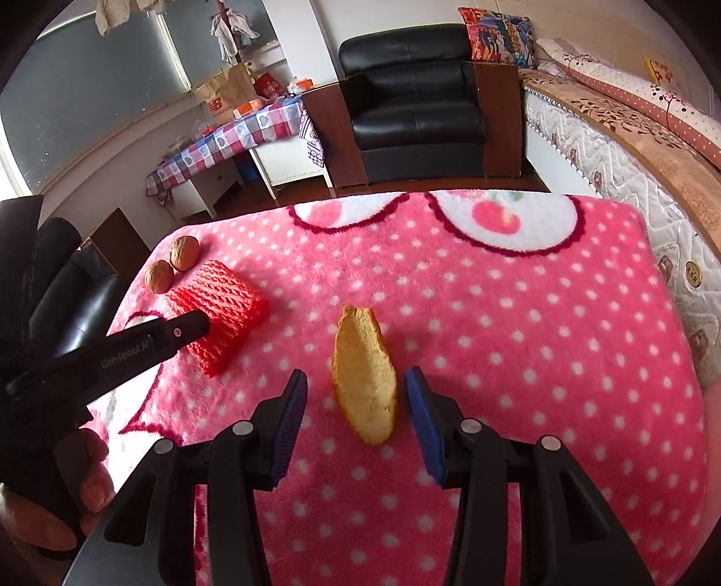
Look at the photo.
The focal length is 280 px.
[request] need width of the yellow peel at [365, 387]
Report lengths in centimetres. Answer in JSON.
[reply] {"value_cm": 2.9}
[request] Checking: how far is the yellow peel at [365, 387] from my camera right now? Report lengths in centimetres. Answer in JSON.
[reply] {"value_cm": 12.2}
